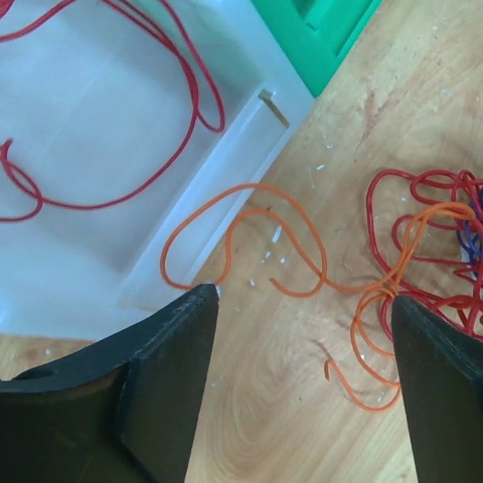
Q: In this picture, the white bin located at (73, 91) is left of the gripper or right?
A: Left.
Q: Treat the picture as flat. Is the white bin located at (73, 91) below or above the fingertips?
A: Above.
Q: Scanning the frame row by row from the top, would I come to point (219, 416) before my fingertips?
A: No.
